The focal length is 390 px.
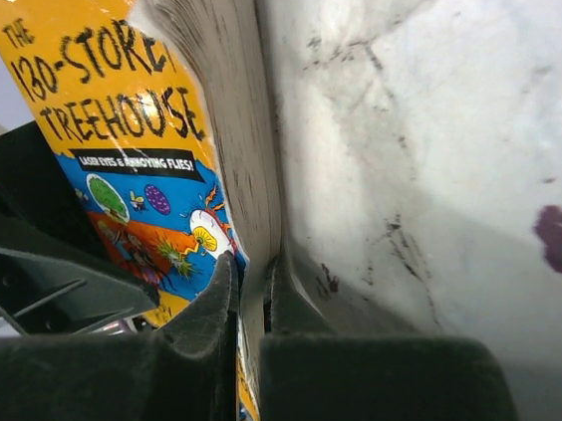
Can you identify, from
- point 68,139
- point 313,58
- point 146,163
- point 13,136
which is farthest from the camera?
point 13,136

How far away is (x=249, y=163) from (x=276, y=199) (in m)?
0.018

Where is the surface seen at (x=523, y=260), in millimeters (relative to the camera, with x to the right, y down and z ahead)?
(32, 7, 52)

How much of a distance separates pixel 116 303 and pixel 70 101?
0.088 metres

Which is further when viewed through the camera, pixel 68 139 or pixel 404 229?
pixel 68 139

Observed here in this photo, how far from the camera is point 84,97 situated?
14.3cm

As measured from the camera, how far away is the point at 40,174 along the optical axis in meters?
0.210

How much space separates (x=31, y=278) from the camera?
0.185 m

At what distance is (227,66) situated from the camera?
0.107 m

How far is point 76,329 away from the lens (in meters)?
0.190

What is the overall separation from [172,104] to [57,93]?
0.063m

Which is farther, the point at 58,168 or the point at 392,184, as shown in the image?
the point at 58,168

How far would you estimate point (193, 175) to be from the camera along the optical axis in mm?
134

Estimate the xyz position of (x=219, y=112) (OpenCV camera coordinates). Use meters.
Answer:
(-0.017, -0.028, 0.110)

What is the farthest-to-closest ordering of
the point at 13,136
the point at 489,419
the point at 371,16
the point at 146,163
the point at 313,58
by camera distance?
the point at 13,136, the point at 146,163, the point at 313,58, the point at 371,16, the point at 489,419

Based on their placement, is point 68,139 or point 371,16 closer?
point 371,16

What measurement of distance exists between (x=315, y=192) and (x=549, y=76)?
0.071 metres

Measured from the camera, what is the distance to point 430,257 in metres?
0.070

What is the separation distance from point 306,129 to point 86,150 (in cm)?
11.0

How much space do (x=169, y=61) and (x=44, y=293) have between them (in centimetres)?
13.9

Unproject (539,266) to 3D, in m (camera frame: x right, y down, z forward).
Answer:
(0.033, 0.007, 0.050)

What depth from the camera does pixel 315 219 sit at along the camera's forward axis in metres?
0.115

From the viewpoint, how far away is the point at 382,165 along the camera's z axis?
7.5 cm
